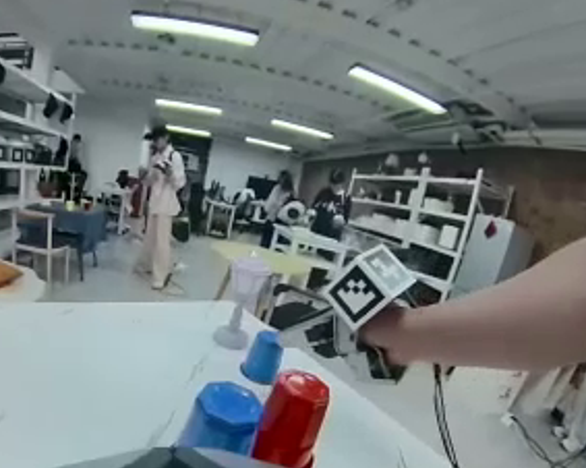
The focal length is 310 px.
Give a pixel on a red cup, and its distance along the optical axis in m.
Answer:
[293,415], 0.232 m

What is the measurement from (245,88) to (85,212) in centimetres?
390.2

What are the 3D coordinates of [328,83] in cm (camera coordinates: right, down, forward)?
(59.8, -217.9, 473.2)

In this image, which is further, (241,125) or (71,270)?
(241,125)

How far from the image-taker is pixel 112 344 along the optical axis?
44.6 cm

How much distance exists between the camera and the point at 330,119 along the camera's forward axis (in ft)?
20.421

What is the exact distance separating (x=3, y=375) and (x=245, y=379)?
0.385m

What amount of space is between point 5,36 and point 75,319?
8.083m

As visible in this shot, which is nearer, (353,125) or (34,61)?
(34,61)

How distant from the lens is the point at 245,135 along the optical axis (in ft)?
19.479

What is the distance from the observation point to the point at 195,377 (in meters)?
0.443

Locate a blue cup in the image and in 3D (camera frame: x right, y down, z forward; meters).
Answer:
(226, 415), at (-0.036, 0.115, 0.176)

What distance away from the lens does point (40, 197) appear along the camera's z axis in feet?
7.671

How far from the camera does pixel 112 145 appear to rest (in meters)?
5.395

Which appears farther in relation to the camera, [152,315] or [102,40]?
[102,40]

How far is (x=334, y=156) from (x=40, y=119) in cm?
506.2

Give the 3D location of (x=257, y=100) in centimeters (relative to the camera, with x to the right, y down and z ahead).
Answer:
(-54.0, -250.0, 589.0)

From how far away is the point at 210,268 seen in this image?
13.076 ft

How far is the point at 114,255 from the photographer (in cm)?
339.5
